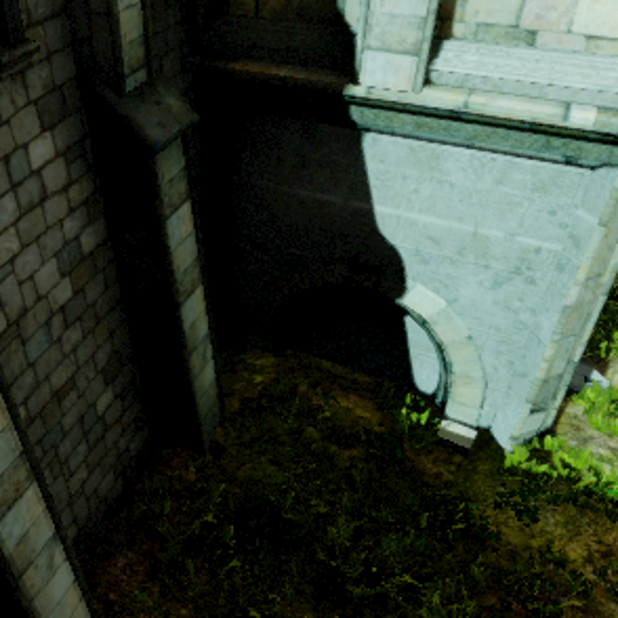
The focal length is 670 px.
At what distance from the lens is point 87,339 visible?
7253 mm

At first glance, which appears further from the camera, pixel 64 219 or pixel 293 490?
pixel 293 490

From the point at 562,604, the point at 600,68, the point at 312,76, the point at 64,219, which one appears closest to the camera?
the point at 64,219

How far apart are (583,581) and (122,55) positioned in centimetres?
773

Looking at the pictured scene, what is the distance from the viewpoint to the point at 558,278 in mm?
8511

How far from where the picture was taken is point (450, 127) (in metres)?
7.68

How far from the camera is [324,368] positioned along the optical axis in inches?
427

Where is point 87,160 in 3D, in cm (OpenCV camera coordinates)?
(-230, -152, 659)

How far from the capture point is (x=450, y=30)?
752 cm

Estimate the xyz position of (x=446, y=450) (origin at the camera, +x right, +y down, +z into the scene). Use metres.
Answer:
(1.81, 1.99, 9.96)

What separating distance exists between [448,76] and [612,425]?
5784mm

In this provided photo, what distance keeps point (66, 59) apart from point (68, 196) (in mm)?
1295

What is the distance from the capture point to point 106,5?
566 cm

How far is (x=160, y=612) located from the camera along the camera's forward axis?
750 cm

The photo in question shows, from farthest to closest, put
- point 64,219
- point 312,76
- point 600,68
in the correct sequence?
point 312,76, point 600,68, point 64,219

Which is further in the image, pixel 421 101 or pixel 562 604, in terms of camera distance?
pixel 562 604

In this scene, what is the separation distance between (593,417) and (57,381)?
25.0ft

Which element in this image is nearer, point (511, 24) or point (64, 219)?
point (64, 219)

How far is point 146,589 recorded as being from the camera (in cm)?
788

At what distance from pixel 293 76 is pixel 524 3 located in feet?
7.86

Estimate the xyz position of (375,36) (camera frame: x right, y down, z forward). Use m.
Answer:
(0.62, -2.86, 7.29)

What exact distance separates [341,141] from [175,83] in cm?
215

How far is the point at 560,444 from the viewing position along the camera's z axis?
1037 centimetres
